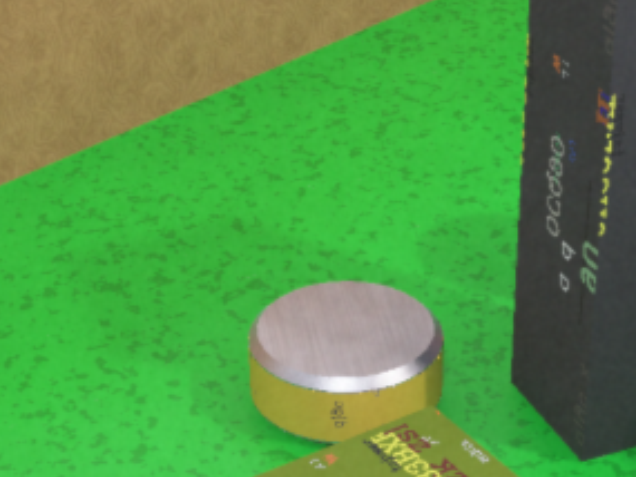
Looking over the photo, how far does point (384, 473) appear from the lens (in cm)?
66.7

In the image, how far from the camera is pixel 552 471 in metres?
0.711

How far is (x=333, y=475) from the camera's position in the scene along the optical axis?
0.666 meters

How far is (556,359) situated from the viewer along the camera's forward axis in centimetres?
71.7
